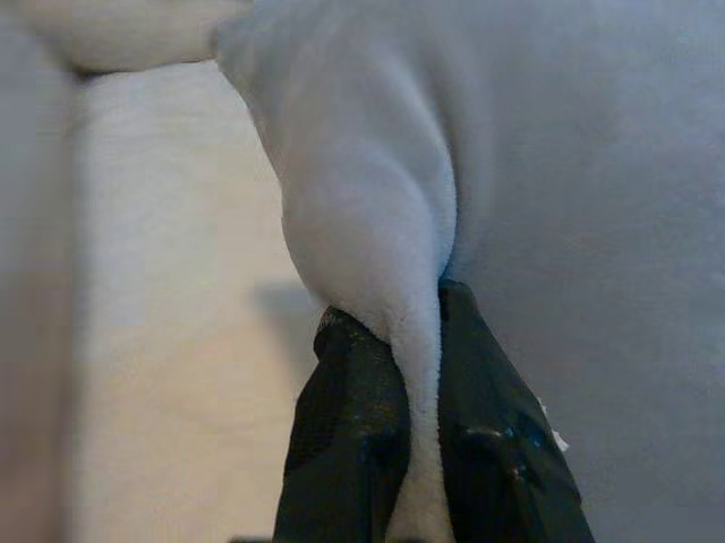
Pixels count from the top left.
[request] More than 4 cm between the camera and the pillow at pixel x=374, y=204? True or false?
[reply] True
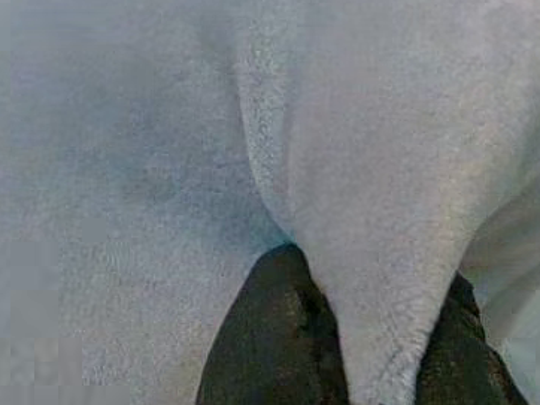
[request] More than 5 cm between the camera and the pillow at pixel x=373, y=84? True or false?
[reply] True
